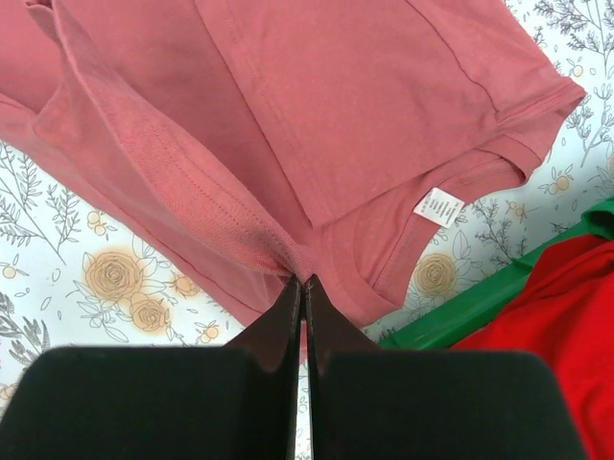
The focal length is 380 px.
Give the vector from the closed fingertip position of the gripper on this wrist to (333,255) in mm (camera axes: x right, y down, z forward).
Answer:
(23, -2, 164)

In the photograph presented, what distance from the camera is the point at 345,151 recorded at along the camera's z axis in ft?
0.967

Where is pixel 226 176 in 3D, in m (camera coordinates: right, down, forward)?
(-0.032, -0.023, 0.151)

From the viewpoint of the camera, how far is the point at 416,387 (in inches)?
1.24

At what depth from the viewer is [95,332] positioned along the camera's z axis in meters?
0.301

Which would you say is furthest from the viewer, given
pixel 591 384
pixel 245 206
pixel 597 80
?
pixel 597 80

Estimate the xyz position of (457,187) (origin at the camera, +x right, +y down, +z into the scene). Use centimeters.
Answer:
(12.4, -3.9, 31.2)

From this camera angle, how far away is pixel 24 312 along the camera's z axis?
29.2 cm

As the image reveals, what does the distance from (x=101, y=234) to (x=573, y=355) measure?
12.82 inches

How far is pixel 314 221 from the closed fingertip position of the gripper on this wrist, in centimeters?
15.0

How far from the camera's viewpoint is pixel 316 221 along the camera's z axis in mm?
296

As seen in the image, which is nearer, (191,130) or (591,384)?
(591,384)

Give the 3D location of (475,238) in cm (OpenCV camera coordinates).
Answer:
(14.6, 0.3, 32.7)

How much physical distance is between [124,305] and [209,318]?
68 millimetres

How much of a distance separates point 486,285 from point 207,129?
0.260 meters

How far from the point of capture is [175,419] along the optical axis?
0.030 metres

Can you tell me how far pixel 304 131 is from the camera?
0.950 feet

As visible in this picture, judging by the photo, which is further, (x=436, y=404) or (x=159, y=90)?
(x=159, y=90)

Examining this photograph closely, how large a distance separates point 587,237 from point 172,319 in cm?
31.8

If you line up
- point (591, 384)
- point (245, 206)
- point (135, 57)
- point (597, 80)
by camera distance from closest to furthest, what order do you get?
point (245, 206), point (591, 384), point (135, 57), point (597, 80)

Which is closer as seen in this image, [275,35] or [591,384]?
[591,384]

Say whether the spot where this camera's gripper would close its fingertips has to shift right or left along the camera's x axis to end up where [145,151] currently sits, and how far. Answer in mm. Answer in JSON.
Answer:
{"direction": "left", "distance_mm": 63}

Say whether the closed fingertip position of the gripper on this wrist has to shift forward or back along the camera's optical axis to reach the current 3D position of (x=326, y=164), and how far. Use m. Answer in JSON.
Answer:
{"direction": "forward", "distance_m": 0.145}

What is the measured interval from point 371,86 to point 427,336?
0.636 ft

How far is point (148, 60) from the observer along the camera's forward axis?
270 mm

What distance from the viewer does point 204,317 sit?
309mm

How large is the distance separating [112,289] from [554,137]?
1.259 ft
